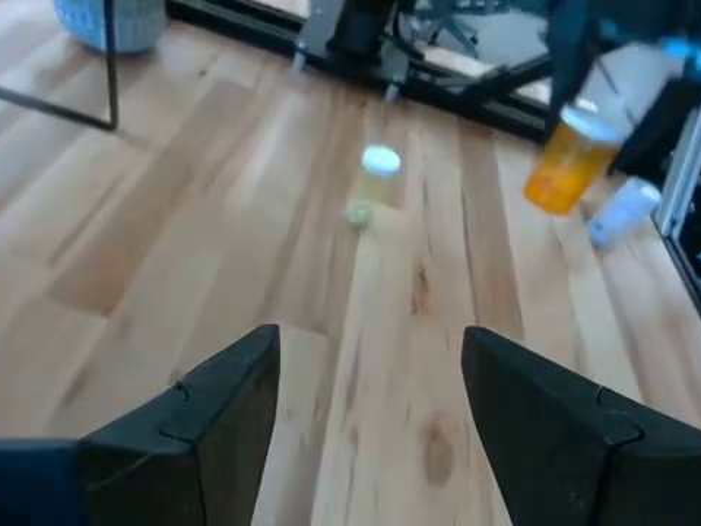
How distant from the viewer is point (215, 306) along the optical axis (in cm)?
28.3

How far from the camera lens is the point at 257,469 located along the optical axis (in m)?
0.084

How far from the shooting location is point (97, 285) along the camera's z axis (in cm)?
26.9

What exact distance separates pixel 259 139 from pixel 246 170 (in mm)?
45

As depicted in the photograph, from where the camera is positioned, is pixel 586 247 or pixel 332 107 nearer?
pixel 586 247

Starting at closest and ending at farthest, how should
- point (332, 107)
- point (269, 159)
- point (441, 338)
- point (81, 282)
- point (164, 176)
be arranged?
point (81, 282) → point (441, 338) → point (164, 176) → point (269, 159) → point (332, 107)

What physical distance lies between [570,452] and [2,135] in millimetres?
393

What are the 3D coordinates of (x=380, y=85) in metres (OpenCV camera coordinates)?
(0.032, -0.192, 0.514)

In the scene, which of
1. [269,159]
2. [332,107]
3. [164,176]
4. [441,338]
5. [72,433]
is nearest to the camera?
[72,433]

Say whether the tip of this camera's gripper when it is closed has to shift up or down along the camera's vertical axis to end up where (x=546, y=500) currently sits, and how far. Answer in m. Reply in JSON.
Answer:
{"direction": "down", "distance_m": 0.017}

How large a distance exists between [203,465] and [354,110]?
46.4 centimetres

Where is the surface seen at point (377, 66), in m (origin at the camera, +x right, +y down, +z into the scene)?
(0.029, -0.212, 0.512)

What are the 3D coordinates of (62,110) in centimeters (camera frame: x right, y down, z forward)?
(-22.3, -11.8, 35.7)

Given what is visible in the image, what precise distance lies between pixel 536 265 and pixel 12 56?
0.471m

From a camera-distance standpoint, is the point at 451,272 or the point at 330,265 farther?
the point at 451,272

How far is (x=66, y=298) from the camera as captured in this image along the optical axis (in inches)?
10.14

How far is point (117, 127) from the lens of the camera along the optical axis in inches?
14.27

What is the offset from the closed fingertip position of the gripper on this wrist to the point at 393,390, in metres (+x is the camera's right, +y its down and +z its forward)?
(0.018, 0.056, 0.171)

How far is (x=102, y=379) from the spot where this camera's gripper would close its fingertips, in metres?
0.187

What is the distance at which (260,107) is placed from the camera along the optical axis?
439mm

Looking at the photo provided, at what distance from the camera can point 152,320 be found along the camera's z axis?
0.264 meters

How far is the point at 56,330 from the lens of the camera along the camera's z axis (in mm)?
244

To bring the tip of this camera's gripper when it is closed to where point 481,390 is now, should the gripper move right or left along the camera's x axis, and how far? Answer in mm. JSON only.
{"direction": "right", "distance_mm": 19}

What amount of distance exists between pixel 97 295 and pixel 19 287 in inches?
1.57

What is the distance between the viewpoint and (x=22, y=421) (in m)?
0.212

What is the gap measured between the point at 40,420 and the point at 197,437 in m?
0.208
